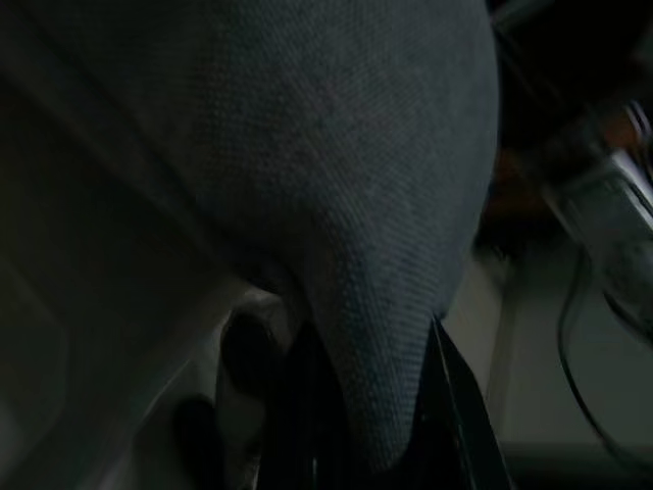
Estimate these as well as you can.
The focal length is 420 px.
Q1. I'm wondering how far pixel <364, 186> is from the pillow @ <389, 307>. Answer in centimetres.
A1. Approximately 1.9 cm

Q2. What is the true 3D distance from pixel <162, 194> to pixel <366, 149>, in centimetres?
A2. Approximately 4.2 cm

Q3. Depth reading at pixel <297, 27>, in centimetres?
A3. Approximately 6.3 cm

Q4. From the camera, how far is pixel <162, 194>, in centimetres?
A4. Approximately 8.1 cm

Q5. the depth at pixel <366, 149>, in centimetres?
A5. Approximately 6.4 cm

